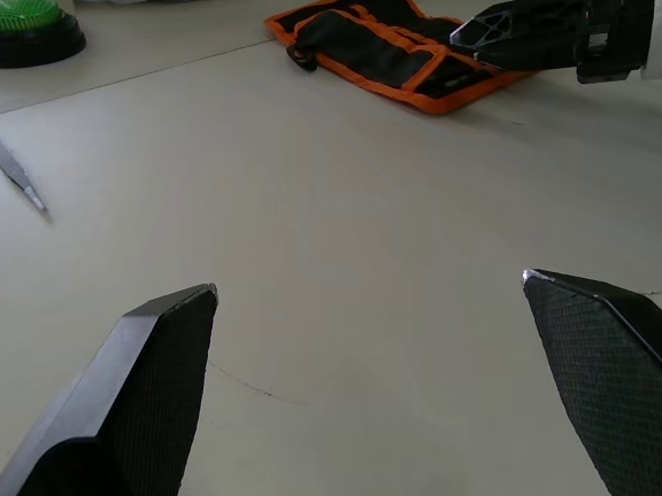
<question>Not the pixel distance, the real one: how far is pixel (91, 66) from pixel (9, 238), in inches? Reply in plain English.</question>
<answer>Estimated: 7.3 inches.</answer>
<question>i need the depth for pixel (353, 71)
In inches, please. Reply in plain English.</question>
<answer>Pixel (353, 71) sits about 12.8 inches away.</answer>
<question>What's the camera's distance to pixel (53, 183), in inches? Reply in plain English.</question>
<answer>8.6 inches.</answer>
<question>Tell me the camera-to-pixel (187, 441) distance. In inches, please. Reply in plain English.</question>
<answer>Roughly 3.2 inches from the viewpoint.</answer>
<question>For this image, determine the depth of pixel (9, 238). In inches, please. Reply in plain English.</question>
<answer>7.5 inches.</answer>
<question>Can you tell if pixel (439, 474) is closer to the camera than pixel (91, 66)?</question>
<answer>Yes.</answer>
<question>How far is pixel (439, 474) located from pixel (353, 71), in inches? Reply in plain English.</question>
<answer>approx 10.8 inches</answer>
